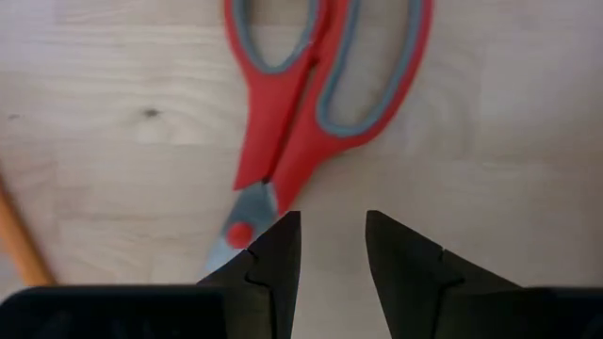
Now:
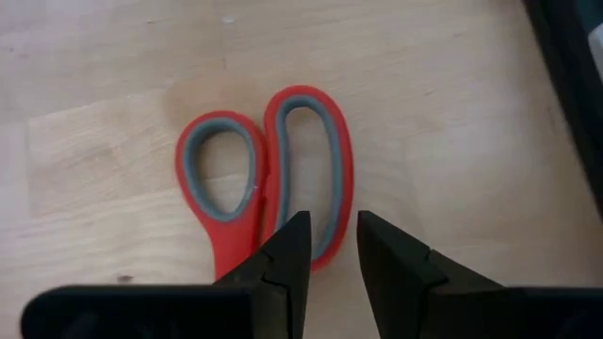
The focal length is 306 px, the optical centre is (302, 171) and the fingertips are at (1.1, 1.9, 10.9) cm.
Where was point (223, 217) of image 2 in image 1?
[267, 69]
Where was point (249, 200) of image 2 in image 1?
[299, 56]
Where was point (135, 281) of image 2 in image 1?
[164, 117]
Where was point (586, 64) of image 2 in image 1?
out of view
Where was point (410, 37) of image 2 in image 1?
out of view
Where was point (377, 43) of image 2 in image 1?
out of view
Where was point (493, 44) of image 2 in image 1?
out of view
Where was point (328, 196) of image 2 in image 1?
[385, 77]
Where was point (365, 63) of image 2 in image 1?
out of view
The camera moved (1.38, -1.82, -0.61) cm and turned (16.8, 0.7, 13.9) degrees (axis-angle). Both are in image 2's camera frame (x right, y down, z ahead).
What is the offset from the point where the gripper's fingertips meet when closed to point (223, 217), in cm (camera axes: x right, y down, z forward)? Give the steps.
Match in image 1: (267, 69)
Lens distortion: small
Corrected for the turn = (267, 69) rotated by (-16.8, -0.7, -13.9) degrees = (253, 172)
Disparity in y = 172 - 217 = -45 px
Pixels from centre = 172 - 171 = 1 px
Depth = (focal length × move down - pixels from centre × move ahead) / disparity = (306 × (-1.82) - 1 × (-0.61)) / (-45) = (-556.92 - (-0.61)) / (-45) = -556.31 / (-45) = 12.4 cm
Right of the camera = (x - centre x) × depth / focal length = (223 - 302) × 12.4 / 306 = -3.2 cm
Down from the camera = (y - centre y) × depth / focal length = (217 - 171) × 12.4 / 306 = 1.9 cm
From the fingertips = (right, down, depth) - fingertips = (-3.2, 1.9, 12.4) - (1.1, 1.9, 10.9) = (-4.3, 0.0, 1.5) cm
Would the fingertips close on that exact spot? maybe
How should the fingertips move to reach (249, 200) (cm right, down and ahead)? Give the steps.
Match in image 1: (299, 56)
Lens distortion: small
Corrected for the turn = (299, 56) rotated by (-16.8, -0.7, -13.9) degrees = (280, 154)
Disparity in y = 154 - 200 = -46 px
Pixels from centre = 154 - 171 = -17 px
Depth = (focal length × move down - pixels from centre × move ahead) / disparity = (306 × (-1.82) - (-17) × (-0.61)) / (-46) = (-556.92 - 10.37) / (-46) = -567.29 / (-46) = 12.3 cm
Right of the camera = (x - centre x) × depth / focal length = (249 - 302) × 12.3 / 306 = -2.1 cm
Down from the camera = (y - centre y) × depth / focal length = (200 - 171) × 12.3 / 306 = 1.2 cm
From the fingertips = (right, down, depth) - fingertips = (-2.1, 1.2, 12.3) - (1.1, 1.9, 10.9) = (-3.2, -0.7, 1.4) cm
Would the fingertips close on that exact spot? no
